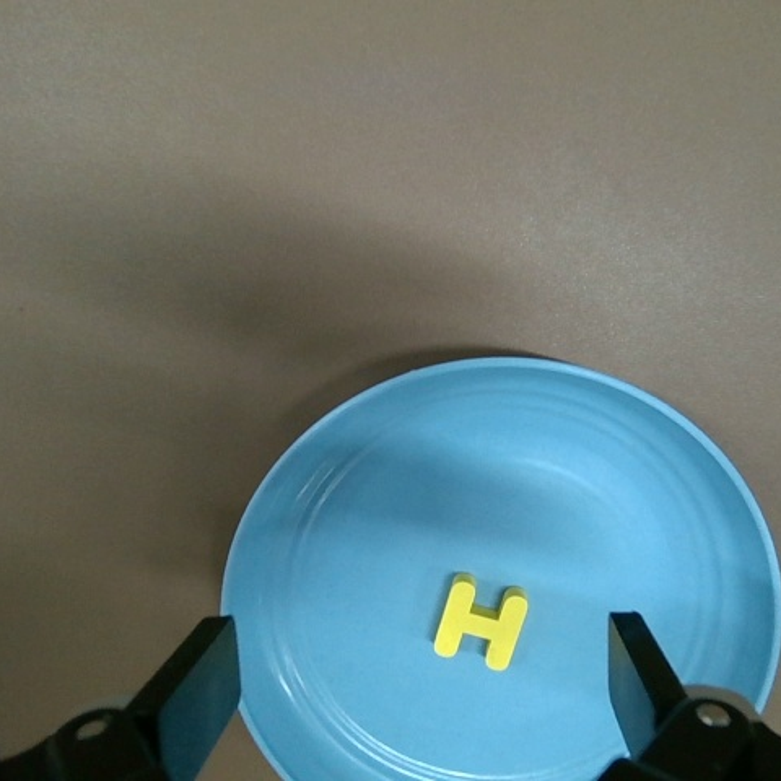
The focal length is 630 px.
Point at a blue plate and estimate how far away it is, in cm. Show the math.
Location: (544, 479)
Edges: (226, 569), (778, 569)
Apparent span = 778 - 226 = 552 px
Actual span ≈ 18.9 cm
Depth = focal length * actual span / apparent span = 630 * 18.9 / 552 = 21.6 cm
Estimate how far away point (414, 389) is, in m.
0.21
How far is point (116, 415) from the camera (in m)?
0.23
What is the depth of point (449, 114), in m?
0.21
